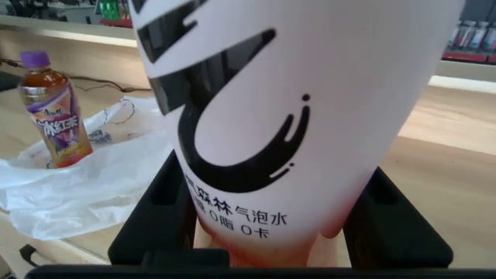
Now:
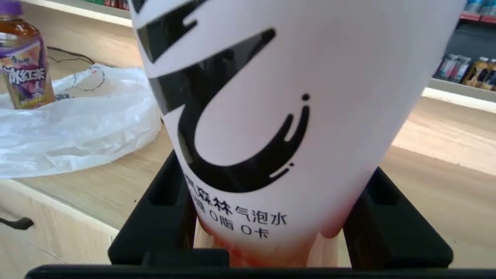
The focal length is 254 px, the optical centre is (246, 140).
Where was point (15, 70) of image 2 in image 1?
[49, 122]
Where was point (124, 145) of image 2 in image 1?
hidden
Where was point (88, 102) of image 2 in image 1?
[124, 148]
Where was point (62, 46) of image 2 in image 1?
[87, 73]
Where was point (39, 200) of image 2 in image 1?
[88, 258]
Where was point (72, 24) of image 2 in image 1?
[94, 50]
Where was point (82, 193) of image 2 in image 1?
hidden
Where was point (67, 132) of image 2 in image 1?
[108, 185]
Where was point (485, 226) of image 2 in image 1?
out of view
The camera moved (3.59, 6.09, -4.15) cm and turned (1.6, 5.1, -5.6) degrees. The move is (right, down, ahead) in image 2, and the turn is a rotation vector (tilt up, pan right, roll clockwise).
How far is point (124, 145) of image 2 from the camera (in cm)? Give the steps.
Match in image 1: hidden, so can't triangulate
Depth ≈ 41.3 cm
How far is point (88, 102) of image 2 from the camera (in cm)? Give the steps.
Match in image 1: (124, 148)
Lens distortion: small
Without the rotation = (124, 148) rotated by (-1.6, -5.1, 5.6) degrees = (94, 142)
Parallax in y = 142 − 102 = 40 px
Pixels from centre = 142 − 140 = 2 px
Depth = (focal length × move down − pixels from centre × move ahead) / parallax = (254 × 6.09 − 2 × (-4.15)) / 40 = (1546.86 − (-8.3)) / 40 = 1555.16 / 40 = 38.9 cm
